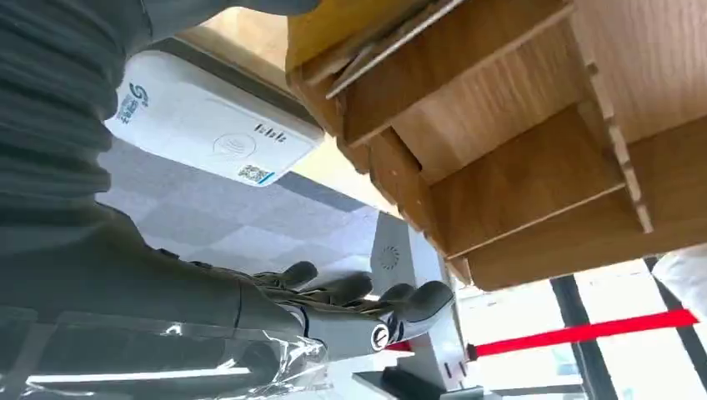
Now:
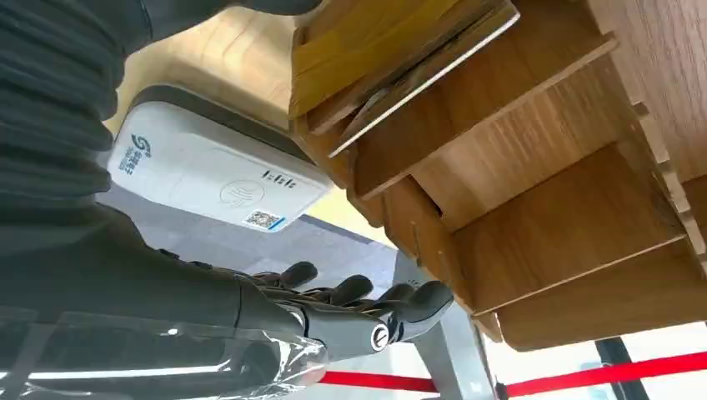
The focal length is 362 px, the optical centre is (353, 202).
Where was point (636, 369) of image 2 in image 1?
[592, 330]
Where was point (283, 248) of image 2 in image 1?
[265, 216]
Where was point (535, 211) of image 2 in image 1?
[504, 165]
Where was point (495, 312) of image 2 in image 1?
[466, 256]
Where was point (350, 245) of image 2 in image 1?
[331, 214]
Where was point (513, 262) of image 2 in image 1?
[483, 210]
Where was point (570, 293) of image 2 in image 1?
[531, 240]
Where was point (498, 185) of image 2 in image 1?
[473, 142]
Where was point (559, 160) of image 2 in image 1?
[528, 119]
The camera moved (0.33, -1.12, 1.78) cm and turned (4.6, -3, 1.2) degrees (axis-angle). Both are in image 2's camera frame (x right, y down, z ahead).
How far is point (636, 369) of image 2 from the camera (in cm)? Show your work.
Same point in image 1: (592, 330)
Lens distortion: small
Corrected for the turn = (592, 330) rotated by (-4.6, 3, -1.2) degrees = (632, 364)
Disparity in y = 364 − 369 = -5 px, too small to triangulate
Depth by eye ≈ 113.9 cm
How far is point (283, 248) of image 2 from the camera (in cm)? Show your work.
Same point in image 1: (265, 216)
Lens distortion: small
Corrected for the turn = (265, 216) rotated by (-4.6, 3, -1.2) degrees = (285, 247)
Disparity in x = 285 − 283 = 2 px, too small to triangulate
Depth by eye ≈ 225.0 cm
